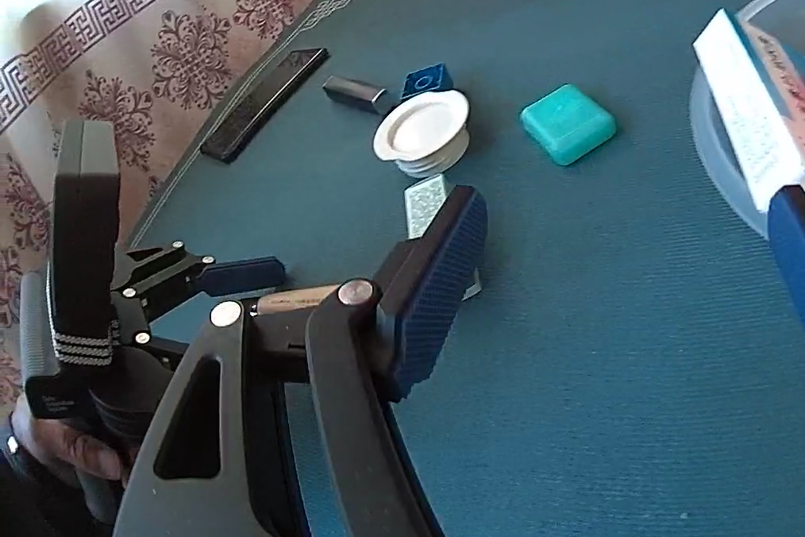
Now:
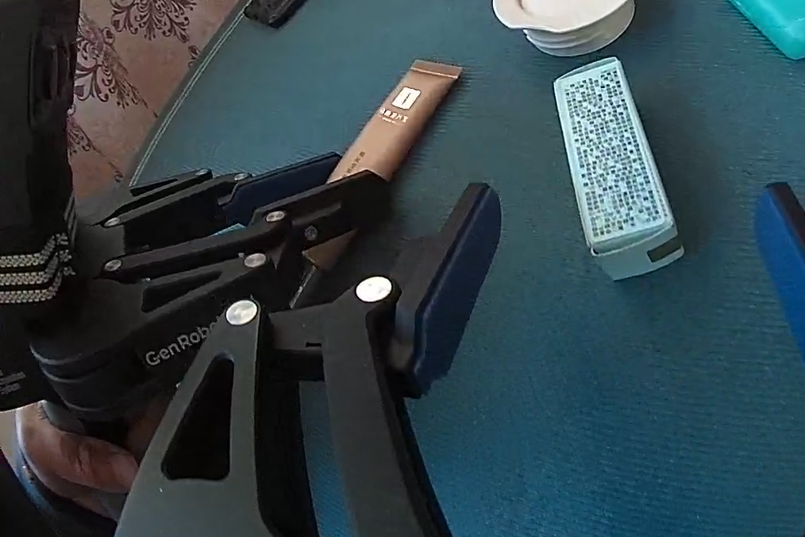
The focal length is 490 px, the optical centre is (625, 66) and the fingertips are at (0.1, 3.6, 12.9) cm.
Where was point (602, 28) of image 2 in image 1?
[442, 157]
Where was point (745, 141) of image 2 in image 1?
[524, 222]
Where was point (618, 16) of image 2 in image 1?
[452, 147]
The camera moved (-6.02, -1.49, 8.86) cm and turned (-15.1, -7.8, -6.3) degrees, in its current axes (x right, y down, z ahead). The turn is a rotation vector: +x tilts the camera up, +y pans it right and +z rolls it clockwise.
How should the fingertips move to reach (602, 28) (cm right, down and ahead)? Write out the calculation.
Same point in image 1: (442, 157)
Lens distortion: too large to triangulate
Depth ≈ 19.0 cm
Right of the camera = (x − centre x) × depth / focal length = (602 − 625) × 19.0 / 490 = -0.9 cm
Down from the camera = (y − centre y) × depth / focal length = (28 − 66) × 19.0 / 490 = -1.5 cm
Offset = (right, down, depth) − fingertips = (-0.9, -1.5, 19.0) − (0.1, 3.6, 12.9) = (-1.0, -5.1, 6.1) cm
If I closed now, would that point be between the fingertips? no
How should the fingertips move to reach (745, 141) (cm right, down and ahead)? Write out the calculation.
Same point in image 1: (524, 222)
Lens distortion: small
Corrected for the turn = (524, 222) rotated by (15.1, 7.8, 6.3) degrees = (587, 79)
Parallax in x = 587 − 745 = -158 px
Pixels from centre = 587 − 625 = -38 px
Depth = (focal length × move right − pixels from centre × move ahead) / parallax = (490 × (-6.02) − (-38) × 8.86) / (-158) = (-2949.8 − (-336.68)) / (-158) = -2613.12 / (-158) = 16.5 cm
Right of the camera ≈ 4.2 cm
Down from the camera ≈ 2.6 cm
Offset = (right, down, depth) − fingertips = (4.2, 2.6, 16.5) − (0.1, 3.6, 12.9) = (4.1, -1.0, 3.6) cm
If I closed now, would that point be between the fingertips? no
